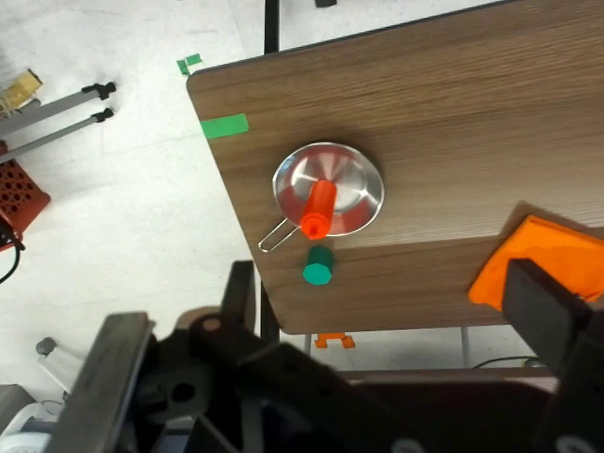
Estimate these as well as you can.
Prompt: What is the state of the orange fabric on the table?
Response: The orange fabric is folded.

Prompt: What's the z-distance of the bottle @ <319, 204> from the camera? In centimeters, please. Digits only.
Response: 53.9

Prompt: Quick one: depth of the folded orange cloth @ <550, 251>? In centimeters, please. Digits only.
Response: 58.0

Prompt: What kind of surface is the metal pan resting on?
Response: A brown wood-grain tabletop

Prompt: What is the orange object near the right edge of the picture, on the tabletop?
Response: Cloth

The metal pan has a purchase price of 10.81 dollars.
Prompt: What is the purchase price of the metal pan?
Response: 10.81 dollars

Prompt: How far into the scene is the pan @ <364, 182>, counting from the camera? In centimeters, please. Digits only.
Response: 58.3

